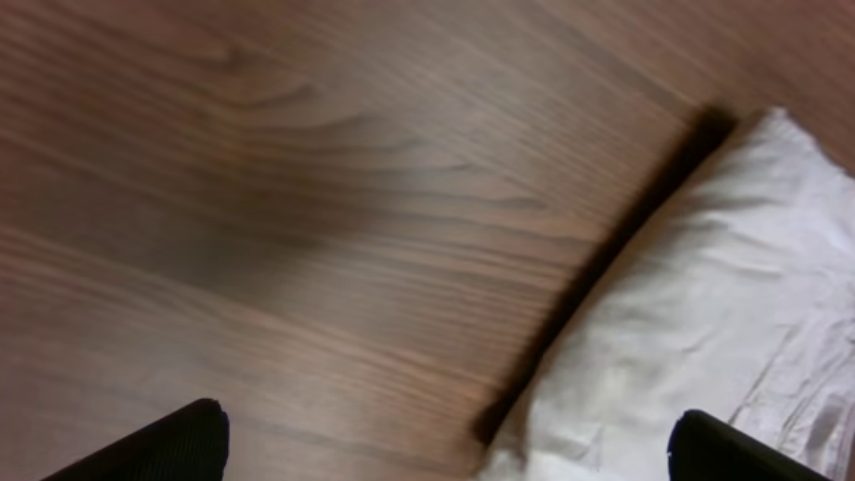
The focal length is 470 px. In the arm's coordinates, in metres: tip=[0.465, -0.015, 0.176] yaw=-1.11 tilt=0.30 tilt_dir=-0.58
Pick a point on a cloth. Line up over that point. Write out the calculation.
Cloth: pixel (737, 324)
Spot straight below the gripper: (366, 226)
Gap right in the image ≈ 0.241 m
Gap up in the image ≈ -0.072 m
Image right, in the arm's axes = (cos(yaw), sin(yaw)) = (cos(-1.11), sin(-1.11)) = (0.445, -0.896)
Image up, in the arm's axes = (-sin(yaw), cos(yaw)) = (0.896, 0.445)
Move = gap right × image right + gap up × image up = 0.241 × (0.445, -0.896) + (-0.072) × (0.896, 0.445) = (0.043, -0.248) m
Goal = tip + move = (0.465, -0.015) + (0.043, -0.248) = (0.508, -0.263) m
Length of the move = √(0.043² + (-0.248)²) = 0.252 m
Lined up already (within 0.02 m)? 0.252 ≥ 0.02, so no
